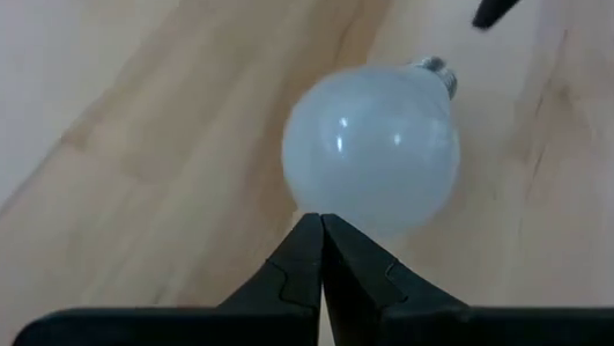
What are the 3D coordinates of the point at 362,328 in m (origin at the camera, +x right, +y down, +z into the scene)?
(0.010, 0.028, 0.069)

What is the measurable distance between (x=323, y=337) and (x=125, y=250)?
0.245 ft

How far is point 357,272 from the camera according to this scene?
0.232ft

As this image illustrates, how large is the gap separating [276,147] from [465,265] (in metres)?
0.090

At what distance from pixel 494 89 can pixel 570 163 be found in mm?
51

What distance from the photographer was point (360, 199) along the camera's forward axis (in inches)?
4.56

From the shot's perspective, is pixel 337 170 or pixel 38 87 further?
pixel 38 87

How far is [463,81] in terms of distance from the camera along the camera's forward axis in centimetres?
19.5

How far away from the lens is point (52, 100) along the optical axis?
14.0 centimetres

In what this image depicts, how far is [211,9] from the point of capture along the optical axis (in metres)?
0.176

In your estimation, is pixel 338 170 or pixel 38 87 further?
pixel 38 87

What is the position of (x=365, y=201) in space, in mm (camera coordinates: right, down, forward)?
(18, 9, 116)

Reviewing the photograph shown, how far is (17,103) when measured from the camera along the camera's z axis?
0.446ft

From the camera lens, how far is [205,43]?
0.549 feet

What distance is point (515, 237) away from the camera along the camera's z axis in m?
0.166

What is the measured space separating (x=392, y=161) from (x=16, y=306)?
12.5 cm

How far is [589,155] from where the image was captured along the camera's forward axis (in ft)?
0.641

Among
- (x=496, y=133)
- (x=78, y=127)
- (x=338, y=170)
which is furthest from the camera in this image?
(x=496, y=133)

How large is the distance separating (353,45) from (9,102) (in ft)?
0.496

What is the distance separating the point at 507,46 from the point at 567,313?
21.6 cm

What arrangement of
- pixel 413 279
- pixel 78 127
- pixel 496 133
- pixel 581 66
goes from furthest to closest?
pixel 581 66
pixel 496 133
pixel 78 127
pixel 413 279

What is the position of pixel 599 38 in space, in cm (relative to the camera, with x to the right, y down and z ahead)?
(18.0, -8.3, 23.7)

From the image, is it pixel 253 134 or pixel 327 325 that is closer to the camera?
pixel 327 325
